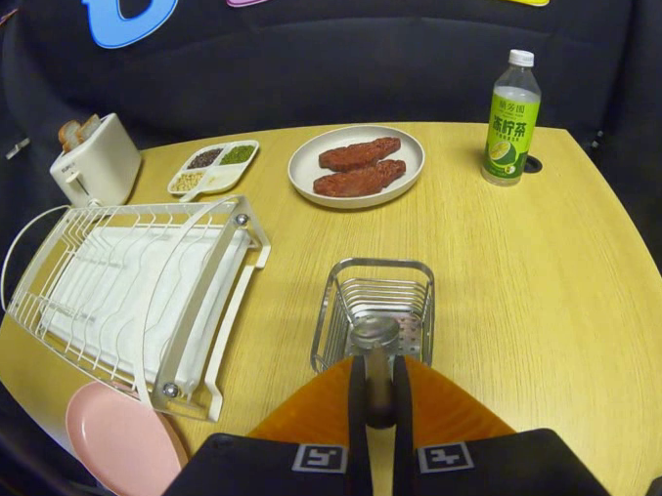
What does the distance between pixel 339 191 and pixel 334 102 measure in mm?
344

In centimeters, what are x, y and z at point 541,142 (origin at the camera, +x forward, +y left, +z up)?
(43.1, -35.1, 20.8)

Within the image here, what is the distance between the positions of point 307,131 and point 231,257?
34.4 cm

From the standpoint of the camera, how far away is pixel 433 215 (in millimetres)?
367

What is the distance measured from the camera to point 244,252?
36.4cm

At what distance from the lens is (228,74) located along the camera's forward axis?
1.893ft

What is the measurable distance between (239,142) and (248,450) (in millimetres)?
600

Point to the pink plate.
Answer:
(125,444)

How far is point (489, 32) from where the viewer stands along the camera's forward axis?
1.415 ft

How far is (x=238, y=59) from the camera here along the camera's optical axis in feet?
1.79

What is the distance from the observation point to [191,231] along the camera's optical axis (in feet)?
1.36

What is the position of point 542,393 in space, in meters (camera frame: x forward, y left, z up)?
(0.197, -0.167, -0.144)

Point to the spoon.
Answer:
[375, 349]

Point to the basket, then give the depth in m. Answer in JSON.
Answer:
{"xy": [375, 310], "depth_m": 0.273}

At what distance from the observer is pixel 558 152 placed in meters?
0.41

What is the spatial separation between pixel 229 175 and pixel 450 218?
0.35 metres

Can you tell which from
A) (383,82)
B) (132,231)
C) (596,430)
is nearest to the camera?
(596,430)

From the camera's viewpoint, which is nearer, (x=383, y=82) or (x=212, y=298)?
(x=212, y=298)

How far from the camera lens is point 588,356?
0.668ft

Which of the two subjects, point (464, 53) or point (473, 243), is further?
point (464, 53)
